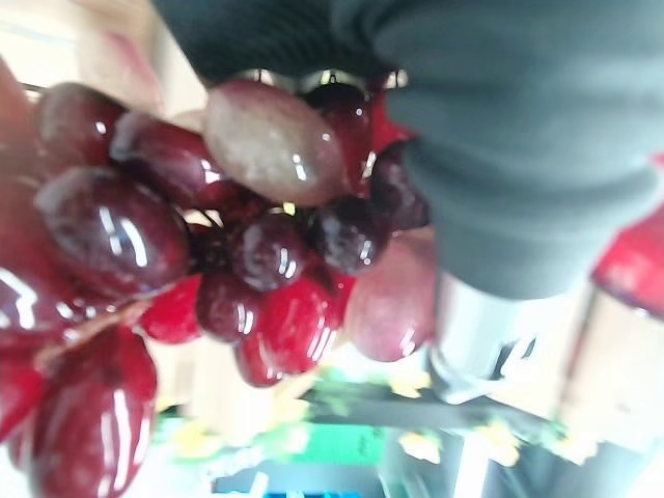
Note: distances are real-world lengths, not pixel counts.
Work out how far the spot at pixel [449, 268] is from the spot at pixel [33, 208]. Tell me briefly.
Estimated: 0.087m.
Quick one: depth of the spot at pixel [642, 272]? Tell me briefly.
Roughly 0.104m.
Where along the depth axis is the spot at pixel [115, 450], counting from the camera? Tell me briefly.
Looks like 0.072m.
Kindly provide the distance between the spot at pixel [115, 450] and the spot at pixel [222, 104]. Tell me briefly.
About 0.079m.
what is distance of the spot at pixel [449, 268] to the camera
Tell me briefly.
I'd say 0.067m.
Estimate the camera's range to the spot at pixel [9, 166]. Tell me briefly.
Close to 0.074m.
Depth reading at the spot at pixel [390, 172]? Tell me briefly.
0.079m or so.
